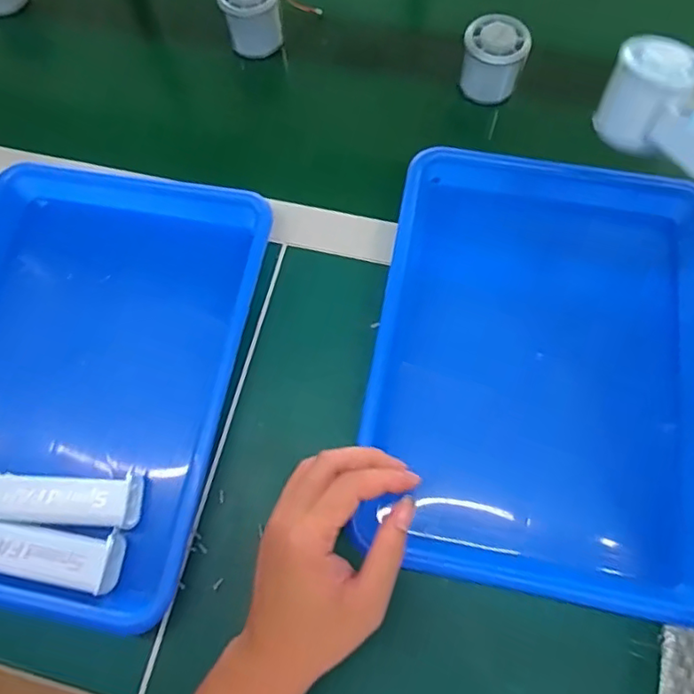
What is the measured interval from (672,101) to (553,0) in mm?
947

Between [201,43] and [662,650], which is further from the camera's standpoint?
[201,43]

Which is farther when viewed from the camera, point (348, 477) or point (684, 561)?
point (684, 561)

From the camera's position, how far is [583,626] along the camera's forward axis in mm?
408

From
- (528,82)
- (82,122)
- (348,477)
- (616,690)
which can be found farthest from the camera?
(528,82)

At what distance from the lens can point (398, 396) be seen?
49.2 cm

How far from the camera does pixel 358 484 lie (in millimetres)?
353

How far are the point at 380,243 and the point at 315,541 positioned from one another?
0.875 ft

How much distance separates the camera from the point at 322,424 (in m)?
0.459

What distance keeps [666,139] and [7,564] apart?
53.0 cm

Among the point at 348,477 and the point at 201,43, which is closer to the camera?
the point at 348,477

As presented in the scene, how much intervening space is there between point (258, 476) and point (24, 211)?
0.318 meters

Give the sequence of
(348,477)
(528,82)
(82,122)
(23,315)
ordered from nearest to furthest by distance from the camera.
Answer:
(348,477) → (23,315) → (82,122) → (528,82)

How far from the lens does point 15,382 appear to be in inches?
23.19

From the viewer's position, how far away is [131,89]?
940mm

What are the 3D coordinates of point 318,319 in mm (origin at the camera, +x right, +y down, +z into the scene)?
(-24, -24, 487)

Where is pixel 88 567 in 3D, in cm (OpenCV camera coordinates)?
(-17.4, 14.7, 40.6)

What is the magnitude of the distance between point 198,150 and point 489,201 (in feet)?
2.483

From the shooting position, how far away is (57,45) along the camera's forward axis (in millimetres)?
808

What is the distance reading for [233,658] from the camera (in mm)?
360

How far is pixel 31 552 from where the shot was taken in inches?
16.13

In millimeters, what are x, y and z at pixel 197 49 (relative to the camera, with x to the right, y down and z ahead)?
(-256, -509, 964)

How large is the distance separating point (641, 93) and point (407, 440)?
309 millimetres
